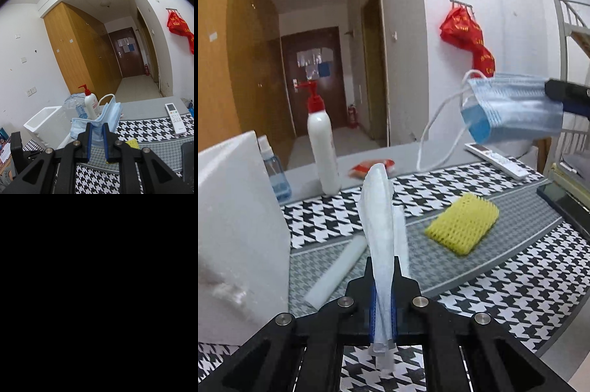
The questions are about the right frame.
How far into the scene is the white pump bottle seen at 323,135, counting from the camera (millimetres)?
Its depth is about 292 mm.
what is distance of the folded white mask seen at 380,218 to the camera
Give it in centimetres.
Estimated at 11.9 cm.
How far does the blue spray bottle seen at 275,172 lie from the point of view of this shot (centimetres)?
The blue spray bottle seen at 275,172 sits about 31.8 cm away.
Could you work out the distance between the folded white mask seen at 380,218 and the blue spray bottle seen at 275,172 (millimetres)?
~292 mm
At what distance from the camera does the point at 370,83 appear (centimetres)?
Looks like 239.9 cm.
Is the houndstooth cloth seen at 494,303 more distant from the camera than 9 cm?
yes
